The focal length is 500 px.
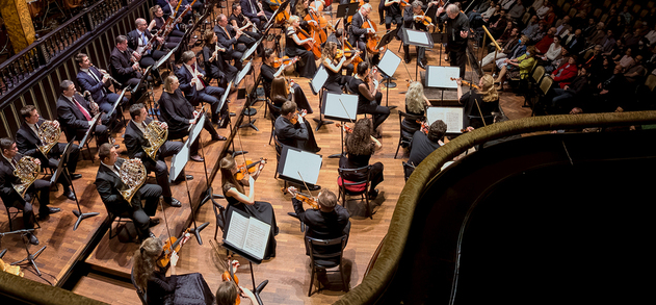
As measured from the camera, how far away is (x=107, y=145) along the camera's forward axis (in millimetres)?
5063

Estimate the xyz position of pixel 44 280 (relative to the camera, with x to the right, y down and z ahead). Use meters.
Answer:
(-2.91, 1.31, 4.92)

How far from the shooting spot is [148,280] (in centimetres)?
378

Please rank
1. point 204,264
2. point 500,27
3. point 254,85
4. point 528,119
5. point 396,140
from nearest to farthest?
1. point 528,119
2. point 204,264
3. point 396,140
4. point 254,85
5. point 500,27

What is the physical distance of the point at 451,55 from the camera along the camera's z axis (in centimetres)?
1002

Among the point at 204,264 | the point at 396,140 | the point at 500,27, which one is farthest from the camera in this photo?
the point at 500,27

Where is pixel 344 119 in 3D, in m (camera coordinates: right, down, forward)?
(0.20, -0.43, 6.44)

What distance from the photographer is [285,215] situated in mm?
6214

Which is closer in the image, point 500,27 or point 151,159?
point 151,159

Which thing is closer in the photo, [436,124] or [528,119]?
[528,119]

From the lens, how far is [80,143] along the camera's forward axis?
6.90 metres

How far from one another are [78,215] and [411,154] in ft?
13.4

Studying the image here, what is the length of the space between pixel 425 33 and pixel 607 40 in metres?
3.26

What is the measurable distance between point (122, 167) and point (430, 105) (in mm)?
4046

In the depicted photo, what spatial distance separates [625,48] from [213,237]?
7.98 metres

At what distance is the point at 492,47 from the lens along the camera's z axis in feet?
34.4

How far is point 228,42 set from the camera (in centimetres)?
899

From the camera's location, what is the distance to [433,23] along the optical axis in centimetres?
1102

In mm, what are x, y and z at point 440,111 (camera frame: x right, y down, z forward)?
(1353, -499, 6264)

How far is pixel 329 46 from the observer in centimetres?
785

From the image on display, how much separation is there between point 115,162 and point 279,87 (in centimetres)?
290

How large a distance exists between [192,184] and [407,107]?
3.16 m

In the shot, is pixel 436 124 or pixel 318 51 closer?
pixel 436 124
